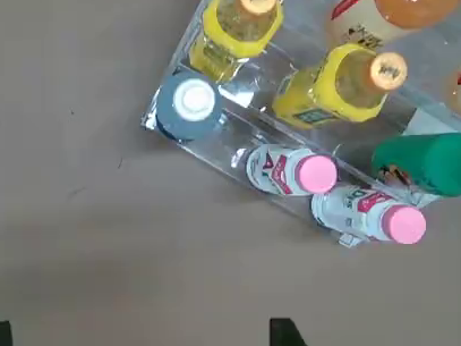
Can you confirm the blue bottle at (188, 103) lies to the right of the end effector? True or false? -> true
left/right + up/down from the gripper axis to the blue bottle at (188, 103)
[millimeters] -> right by 26 / up by 85
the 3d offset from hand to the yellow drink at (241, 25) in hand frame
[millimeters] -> right by 65 / up by 145 / forward by 209
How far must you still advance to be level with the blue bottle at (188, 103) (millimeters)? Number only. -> 266
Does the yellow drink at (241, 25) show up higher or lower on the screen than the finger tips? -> higher
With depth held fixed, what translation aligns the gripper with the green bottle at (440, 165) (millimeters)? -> right by 273 / up by 26
